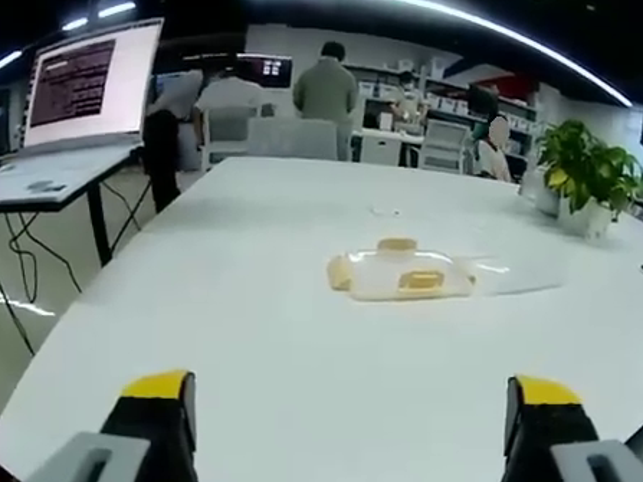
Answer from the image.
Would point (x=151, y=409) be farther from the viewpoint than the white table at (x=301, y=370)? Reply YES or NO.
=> NO
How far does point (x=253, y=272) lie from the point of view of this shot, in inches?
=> Somewhere near 15.6 inches.
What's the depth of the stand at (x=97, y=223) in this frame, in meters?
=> I'd estimate 0.569 meters.
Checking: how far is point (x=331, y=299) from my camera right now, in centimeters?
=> It's roughly 35.3 centimeters from the lens.
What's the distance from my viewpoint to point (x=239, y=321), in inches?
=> 12.1 inches, roughly.
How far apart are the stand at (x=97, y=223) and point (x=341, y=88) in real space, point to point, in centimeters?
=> About 238.0 centimeters apart.
